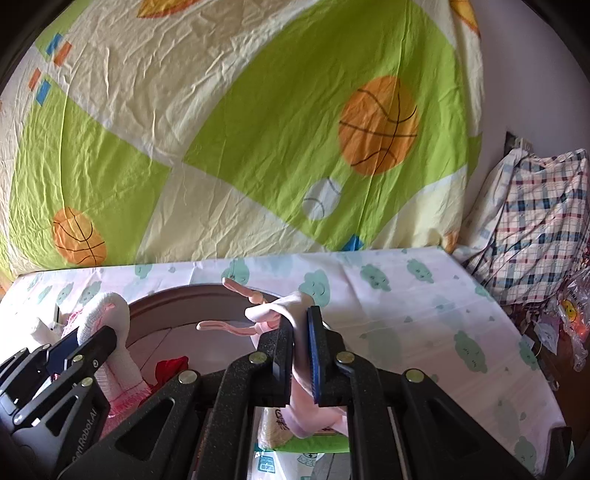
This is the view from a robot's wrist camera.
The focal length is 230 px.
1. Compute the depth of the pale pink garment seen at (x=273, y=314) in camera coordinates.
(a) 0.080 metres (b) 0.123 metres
b
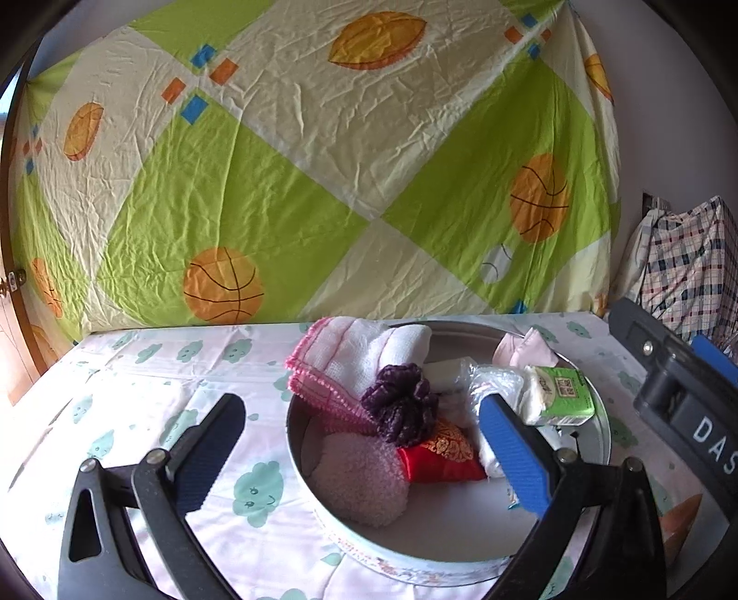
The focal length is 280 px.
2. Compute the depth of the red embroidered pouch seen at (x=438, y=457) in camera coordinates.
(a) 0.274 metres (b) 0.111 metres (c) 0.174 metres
c
